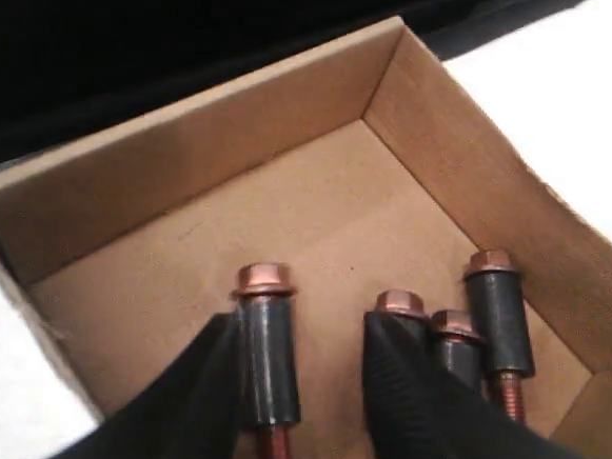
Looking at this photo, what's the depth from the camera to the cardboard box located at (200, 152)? 151 millimetres
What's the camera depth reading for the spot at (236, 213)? 177 millimetres
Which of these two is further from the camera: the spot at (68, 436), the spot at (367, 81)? the spot at (367, 81)
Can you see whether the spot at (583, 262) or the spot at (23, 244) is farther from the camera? the spot at (583, 262)
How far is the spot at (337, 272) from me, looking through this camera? 179 millimetres
